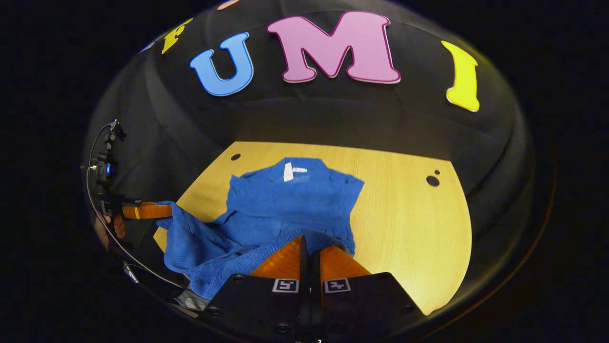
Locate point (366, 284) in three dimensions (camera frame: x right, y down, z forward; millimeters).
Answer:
(32, 66, 56)

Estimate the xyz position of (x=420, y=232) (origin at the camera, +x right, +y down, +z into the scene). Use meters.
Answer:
(0.312, 0.175, 0.299)

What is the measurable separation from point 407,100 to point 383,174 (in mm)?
304

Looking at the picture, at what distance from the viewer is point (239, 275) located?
0.211ft

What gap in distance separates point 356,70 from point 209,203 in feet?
2.439

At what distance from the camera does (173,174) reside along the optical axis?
746mm

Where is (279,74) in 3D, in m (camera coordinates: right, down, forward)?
(-0.086, -0.389, 0.406)

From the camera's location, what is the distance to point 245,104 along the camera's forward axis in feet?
1.837

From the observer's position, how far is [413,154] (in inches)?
20.98

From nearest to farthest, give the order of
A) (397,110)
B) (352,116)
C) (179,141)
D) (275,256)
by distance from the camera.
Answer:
(275,256)
(397,110)
(352,116)
(179,141)

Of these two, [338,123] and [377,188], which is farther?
[338,123]

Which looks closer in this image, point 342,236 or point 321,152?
point 342,236

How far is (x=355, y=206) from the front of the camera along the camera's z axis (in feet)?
1.365

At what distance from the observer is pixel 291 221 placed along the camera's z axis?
39.5 centimetres

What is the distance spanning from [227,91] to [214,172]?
446 millimetres

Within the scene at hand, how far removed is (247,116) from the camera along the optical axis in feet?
2.057

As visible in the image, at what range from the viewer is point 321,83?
401 mm

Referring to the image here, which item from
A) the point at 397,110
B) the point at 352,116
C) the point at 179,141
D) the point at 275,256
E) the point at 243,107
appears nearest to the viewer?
the point at 275,256

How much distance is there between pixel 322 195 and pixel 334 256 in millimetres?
346

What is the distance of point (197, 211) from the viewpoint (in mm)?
504

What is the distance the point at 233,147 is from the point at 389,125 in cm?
80.2

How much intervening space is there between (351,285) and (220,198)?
1.971 feet

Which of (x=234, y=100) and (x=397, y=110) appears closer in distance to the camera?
(x=397, y=110)
